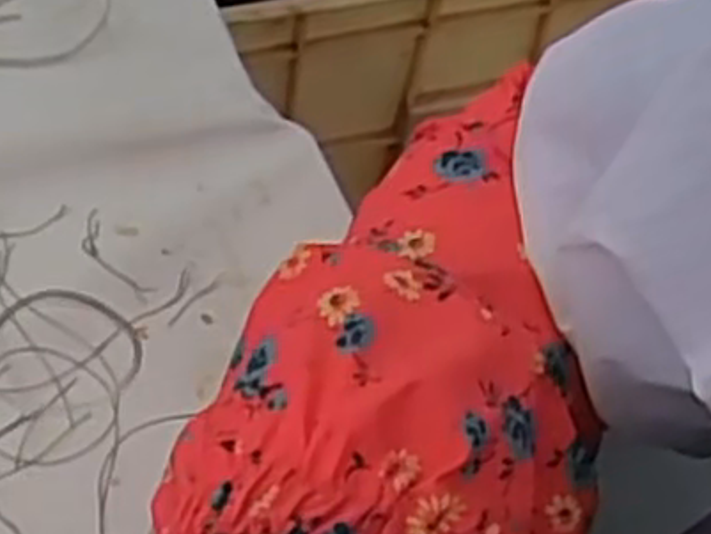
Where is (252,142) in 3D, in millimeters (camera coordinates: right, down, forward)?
(-40, -48, 483)

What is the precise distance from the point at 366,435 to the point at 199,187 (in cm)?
19.6

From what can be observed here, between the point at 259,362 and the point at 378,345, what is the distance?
3.1 centimetres

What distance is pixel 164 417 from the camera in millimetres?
400

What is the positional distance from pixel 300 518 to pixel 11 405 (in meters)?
0.150

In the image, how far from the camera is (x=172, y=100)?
0.486 m

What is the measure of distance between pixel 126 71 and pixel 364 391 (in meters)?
0.240

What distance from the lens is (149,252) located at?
17.28 inches

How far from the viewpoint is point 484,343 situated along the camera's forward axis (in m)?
0.324

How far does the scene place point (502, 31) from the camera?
44.88 inches

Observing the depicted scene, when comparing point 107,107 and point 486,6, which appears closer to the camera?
point 107,107

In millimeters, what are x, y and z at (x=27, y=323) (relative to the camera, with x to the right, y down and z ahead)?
(-110, 19, 408)

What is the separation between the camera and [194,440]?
32.6 centimetres

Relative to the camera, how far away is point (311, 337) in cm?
31.4

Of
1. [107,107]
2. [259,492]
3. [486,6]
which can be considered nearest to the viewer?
[259,492]

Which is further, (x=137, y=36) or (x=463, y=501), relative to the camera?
(x=137, y=36)

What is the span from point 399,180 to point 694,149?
104 mm

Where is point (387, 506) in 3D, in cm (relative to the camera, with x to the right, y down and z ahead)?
(0.7, 5.5, 29.0)

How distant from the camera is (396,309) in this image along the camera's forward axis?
0.324 m

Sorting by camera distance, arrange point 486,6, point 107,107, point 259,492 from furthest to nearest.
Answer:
point 486,6 > point 107,107 > point 259,492

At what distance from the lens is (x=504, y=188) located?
38.7cm

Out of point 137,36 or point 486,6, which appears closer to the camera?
point 137,36

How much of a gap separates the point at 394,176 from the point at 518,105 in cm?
4.7
